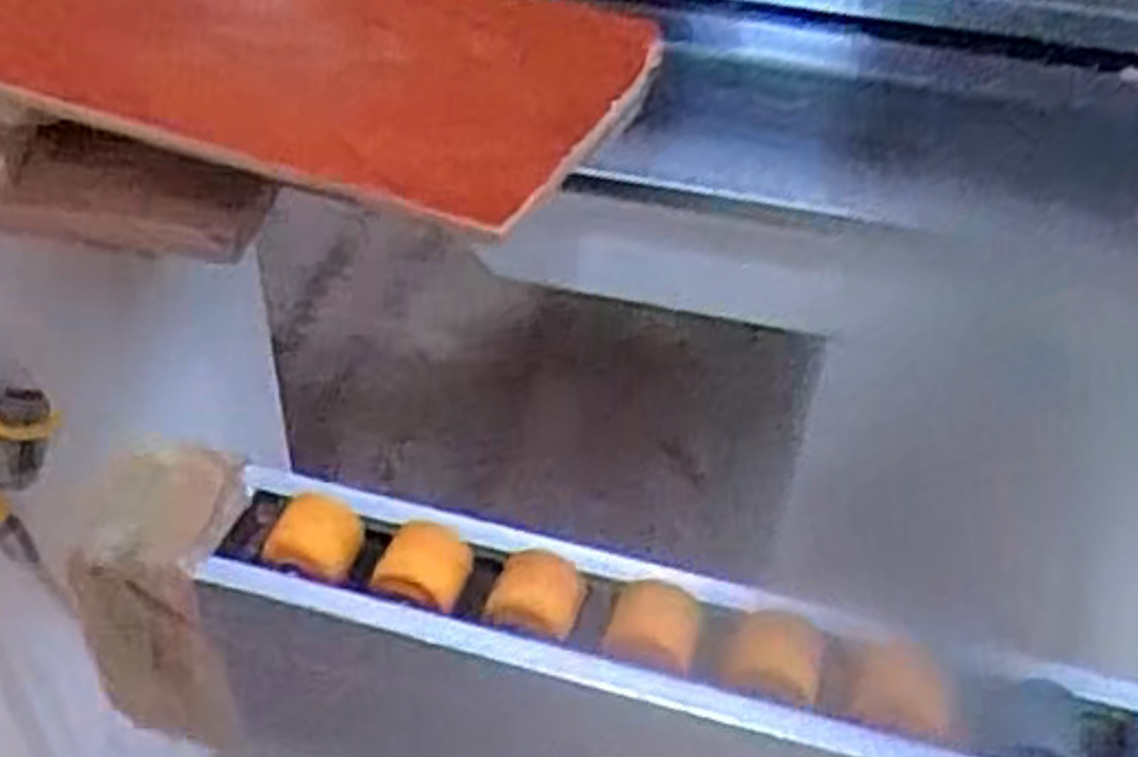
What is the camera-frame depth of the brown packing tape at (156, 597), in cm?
47.3
